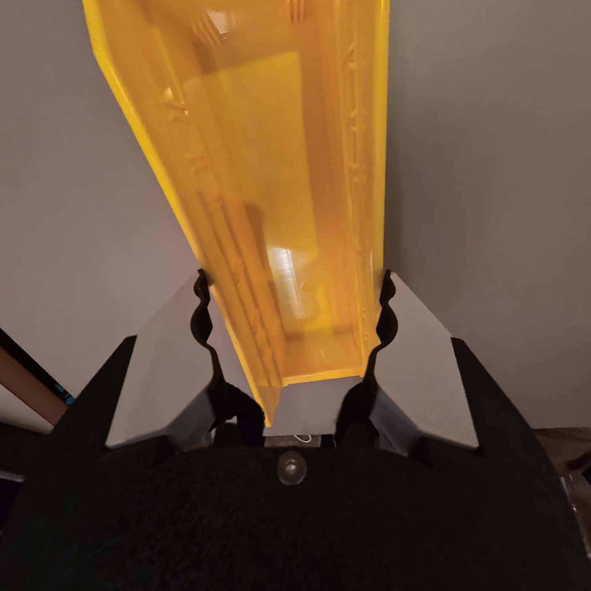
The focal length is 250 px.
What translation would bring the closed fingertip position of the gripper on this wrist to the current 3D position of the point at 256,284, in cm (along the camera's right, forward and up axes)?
(-3.3, 5.8, -0.5)

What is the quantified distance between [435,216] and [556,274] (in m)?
0.137

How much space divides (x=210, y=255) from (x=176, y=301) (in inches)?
1.71

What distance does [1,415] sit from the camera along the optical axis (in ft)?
1.260

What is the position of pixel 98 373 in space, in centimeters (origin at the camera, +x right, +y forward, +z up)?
(-5.8, 7.3, -2.3)

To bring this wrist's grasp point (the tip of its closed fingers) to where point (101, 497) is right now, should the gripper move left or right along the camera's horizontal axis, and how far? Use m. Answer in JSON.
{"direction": "left", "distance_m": 0.038}

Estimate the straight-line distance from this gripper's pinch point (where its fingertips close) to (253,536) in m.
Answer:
0.124

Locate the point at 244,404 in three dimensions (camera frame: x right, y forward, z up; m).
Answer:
(-0.061, 0.294, -0.129)

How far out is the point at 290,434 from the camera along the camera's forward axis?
0.419m

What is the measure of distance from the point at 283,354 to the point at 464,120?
24.7 cm

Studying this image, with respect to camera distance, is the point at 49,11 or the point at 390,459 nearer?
the point at 390,459

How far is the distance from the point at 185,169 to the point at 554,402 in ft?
1.641

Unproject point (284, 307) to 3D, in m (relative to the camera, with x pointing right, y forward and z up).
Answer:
(-0.011, 0.257, -0.012)

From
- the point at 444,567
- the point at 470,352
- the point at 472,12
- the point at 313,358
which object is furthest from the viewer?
the point at 313,358

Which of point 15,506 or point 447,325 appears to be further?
point 447,325

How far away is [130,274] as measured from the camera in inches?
10.43

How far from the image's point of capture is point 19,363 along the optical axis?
14.11 inches

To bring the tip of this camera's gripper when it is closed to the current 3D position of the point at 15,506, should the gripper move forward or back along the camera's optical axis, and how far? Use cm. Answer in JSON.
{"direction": "back", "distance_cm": 10.5}

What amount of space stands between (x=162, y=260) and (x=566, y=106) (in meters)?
0.345

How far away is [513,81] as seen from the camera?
0.537ft

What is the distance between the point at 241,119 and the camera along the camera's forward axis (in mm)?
177

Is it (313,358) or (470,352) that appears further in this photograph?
(313,358)

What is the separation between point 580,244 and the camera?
0.715 feet

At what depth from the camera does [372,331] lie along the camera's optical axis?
166 mm

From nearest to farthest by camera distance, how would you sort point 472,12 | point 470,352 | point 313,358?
1. point 470,352
2. point 472,12
3. point 313,358

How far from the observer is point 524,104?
0.170m

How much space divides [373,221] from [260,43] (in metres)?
0.138
